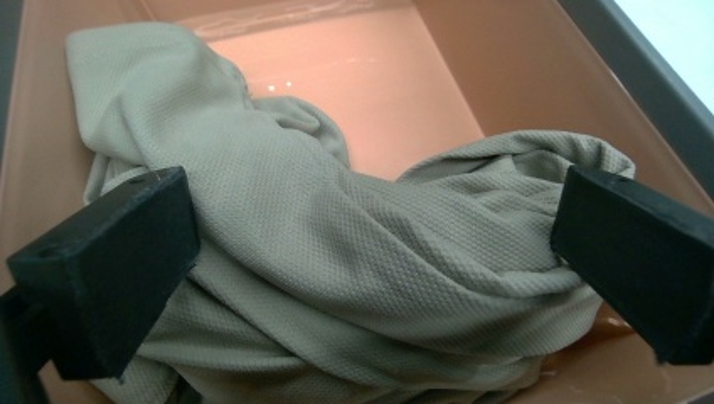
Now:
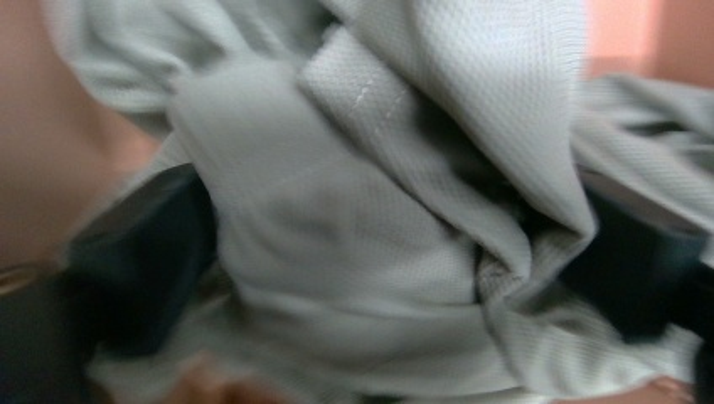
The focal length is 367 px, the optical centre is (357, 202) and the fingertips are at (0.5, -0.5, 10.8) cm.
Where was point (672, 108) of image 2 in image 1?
[417, 207]
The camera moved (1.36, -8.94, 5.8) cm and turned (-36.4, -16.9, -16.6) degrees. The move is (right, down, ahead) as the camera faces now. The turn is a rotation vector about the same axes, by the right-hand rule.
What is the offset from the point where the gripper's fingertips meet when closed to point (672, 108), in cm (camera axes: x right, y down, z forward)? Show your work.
In image 1: (417, 207)
Lens distortion: small
Without the rotation = (417, 207) rotated by (36.4, 16.9, 16.6) degrees = (605, -28)
Disparity in y = -28 - 108 = -136 px
Pixels from centre = -28 - 202 = -230 px
Depth = (focal length * move down - pixels from centre * move ahead) / disparity = (367 * (-8.94) - (-230) * 5.8) / (-136) = (-3280.98 - (-1334)) / (-136) = -1946.98 / (-136) = 14.3 cm
Right of the camera = (x - centre x) * depth / focal length = (672 - 357) * 14.3 / 367 = 12.3 cm
Down from the camera = (y - centre y) * depth / focal length = (108 - 202) * 14.3 / 367 = -3.7 cm
Offset = (right, down, depth) - fingertips = (12.3, -3.7, 14.3) - (0.5, -0.5, 10.8) = (11.8, -3.2, 3.5) cm
If I closed now, would that point be between the fingertips? no
